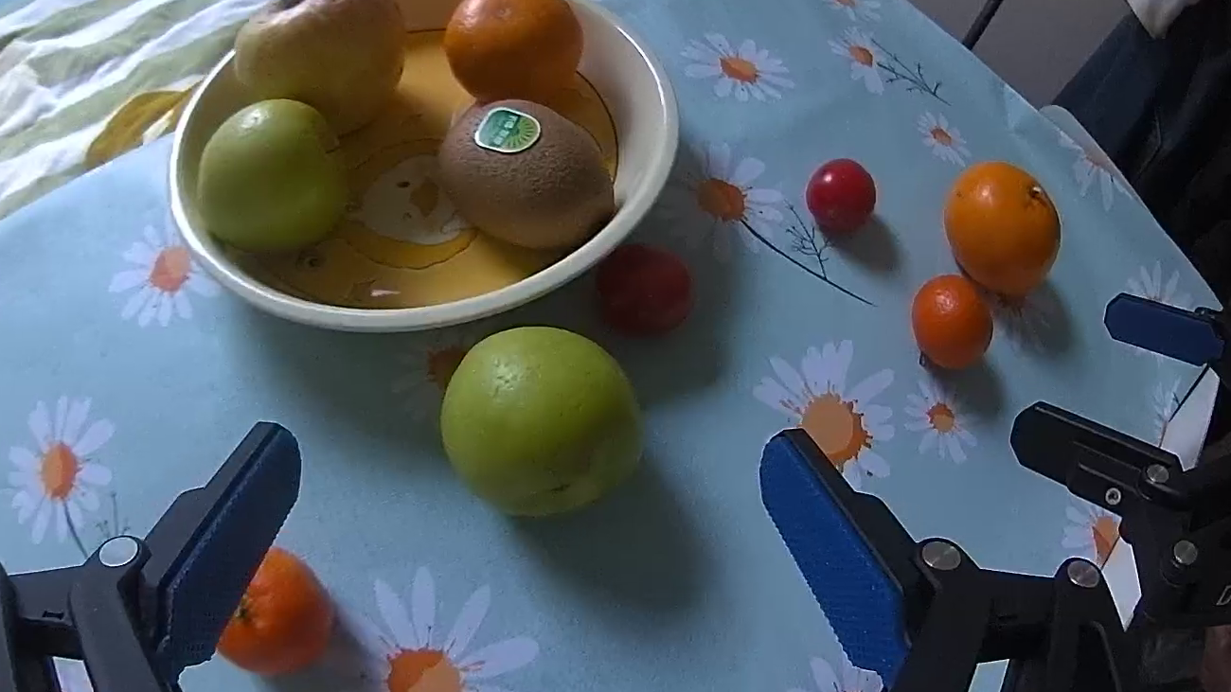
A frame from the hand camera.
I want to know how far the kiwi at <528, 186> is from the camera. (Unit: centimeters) roughly 18.3 centimeters
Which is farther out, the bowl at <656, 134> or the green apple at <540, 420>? the bowl
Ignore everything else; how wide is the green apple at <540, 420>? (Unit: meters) roughly 0.050 meters
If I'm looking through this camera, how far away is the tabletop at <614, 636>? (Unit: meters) roughly 0.142 meters
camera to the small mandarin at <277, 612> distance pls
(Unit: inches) roughly 4.7 inches
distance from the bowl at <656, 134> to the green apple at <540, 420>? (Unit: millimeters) roughly 118 millimeters
